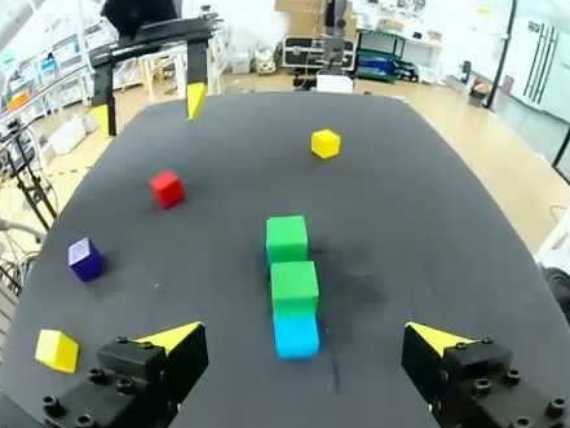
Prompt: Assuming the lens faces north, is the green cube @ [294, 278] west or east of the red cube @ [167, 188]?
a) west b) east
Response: b

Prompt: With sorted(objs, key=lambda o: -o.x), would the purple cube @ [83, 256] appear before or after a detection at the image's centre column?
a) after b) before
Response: a

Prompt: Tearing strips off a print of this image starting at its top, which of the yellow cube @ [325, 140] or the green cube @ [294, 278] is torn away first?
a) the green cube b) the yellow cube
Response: b

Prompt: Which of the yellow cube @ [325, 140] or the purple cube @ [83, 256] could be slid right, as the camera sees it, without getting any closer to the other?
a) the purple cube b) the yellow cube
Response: b

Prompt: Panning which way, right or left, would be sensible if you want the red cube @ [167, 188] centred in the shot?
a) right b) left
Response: b

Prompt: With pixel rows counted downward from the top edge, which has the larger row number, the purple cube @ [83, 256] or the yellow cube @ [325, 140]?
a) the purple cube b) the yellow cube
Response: a

